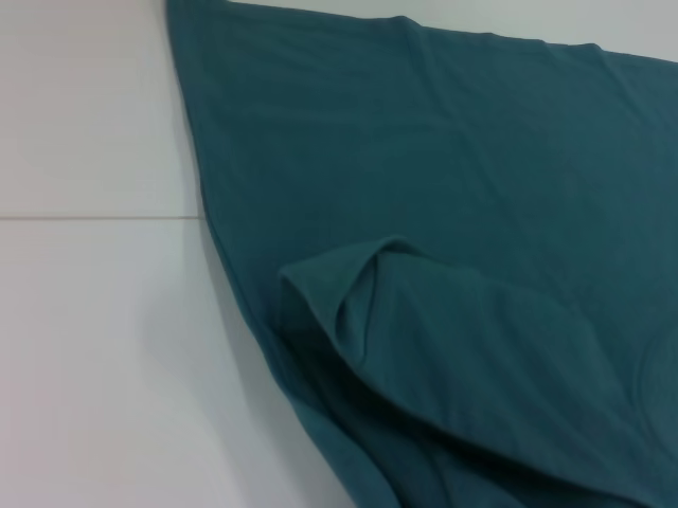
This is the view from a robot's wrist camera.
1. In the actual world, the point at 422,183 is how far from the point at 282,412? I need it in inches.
6.9 inches
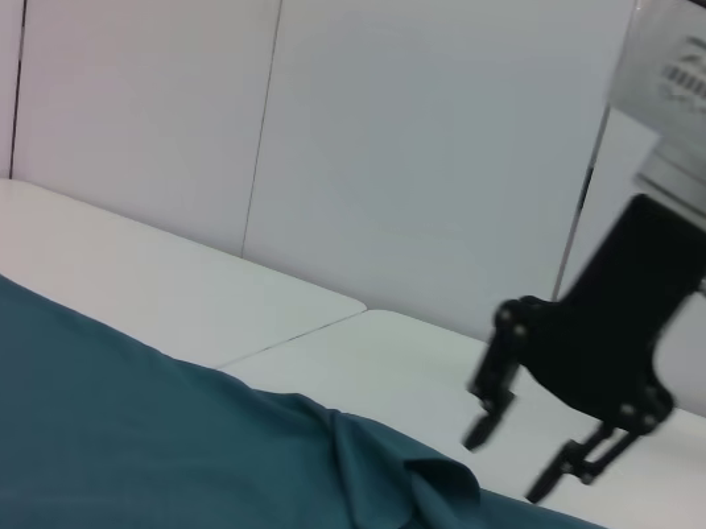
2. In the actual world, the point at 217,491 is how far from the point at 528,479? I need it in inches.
9.0 inches
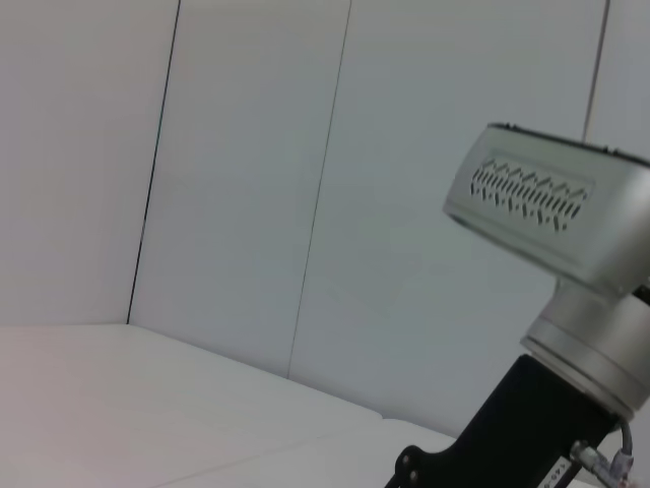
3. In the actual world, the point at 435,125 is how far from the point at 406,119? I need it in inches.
1.9 inches
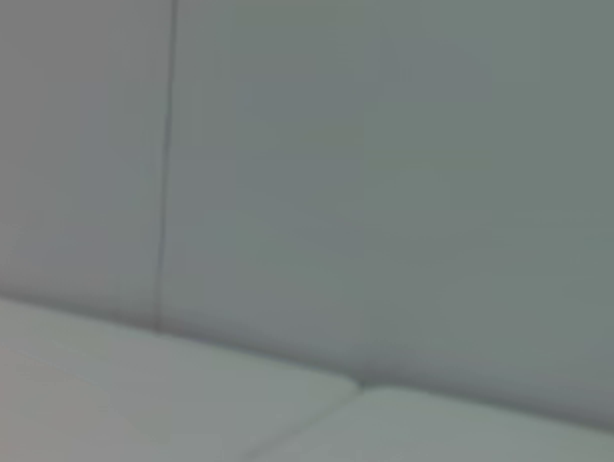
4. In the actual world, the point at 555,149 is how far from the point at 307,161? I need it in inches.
7.4 inches
